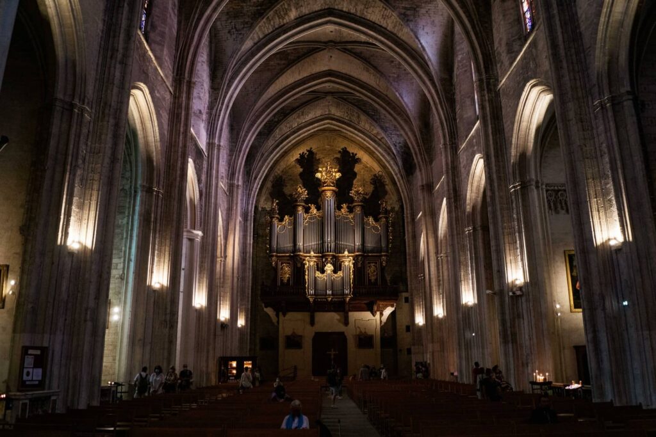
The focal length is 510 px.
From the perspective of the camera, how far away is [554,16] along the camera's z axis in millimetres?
12664

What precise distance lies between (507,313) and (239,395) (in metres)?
8.49

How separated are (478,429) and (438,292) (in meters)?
21.9

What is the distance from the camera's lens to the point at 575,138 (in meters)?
11.7

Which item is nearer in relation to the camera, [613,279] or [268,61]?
[613,279]

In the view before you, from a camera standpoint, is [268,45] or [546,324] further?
[268,45]

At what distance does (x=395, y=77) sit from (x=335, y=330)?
1728cm

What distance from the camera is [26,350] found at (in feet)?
29.3

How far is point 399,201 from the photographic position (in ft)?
124

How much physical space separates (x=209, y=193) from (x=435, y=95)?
37.4ft

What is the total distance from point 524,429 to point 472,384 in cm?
1280

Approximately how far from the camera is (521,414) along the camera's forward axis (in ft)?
24.7

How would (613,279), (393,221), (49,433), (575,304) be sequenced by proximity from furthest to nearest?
(393,221) > (575,304) > (613,279) > (49,433)

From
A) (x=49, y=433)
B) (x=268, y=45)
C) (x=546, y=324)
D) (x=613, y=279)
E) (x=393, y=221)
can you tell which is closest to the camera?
(x=49, y=433)

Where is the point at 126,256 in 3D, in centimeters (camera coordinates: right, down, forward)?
(-682, 128, 1742)

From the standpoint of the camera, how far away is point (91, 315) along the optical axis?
10.7 metres

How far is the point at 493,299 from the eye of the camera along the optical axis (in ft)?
78.5

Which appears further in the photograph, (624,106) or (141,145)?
(141,145)

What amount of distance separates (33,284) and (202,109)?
14205mm

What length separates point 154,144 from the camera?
655 inches

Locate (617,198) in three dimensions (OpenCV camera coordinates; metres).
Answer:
(6.03, -0.43, 10.70)

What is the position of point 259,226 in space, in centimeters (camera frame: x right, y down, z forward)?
(-504, 56, 3766)

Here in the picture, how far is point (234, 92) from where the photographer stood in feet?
81.3
